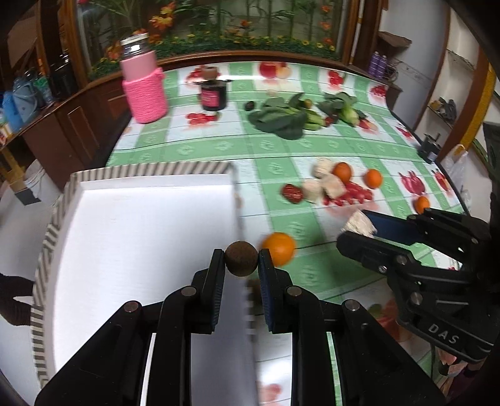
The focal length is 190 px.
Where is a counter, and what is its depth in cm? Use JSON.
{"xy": [219, 147], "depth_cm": 28.5}
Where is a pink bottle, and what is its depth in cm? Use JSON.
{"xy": [142, 84], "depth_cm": 26.3}
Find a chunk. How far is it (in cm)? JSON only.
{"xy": [359, 223], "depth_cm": 11.3}
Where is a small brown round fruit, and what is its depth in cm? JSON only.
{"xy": [241, 258], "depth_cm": 11.2}
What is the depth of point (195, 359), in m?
0.122
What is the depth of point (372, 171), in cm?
23.8
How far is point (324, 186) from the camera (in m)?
0.221
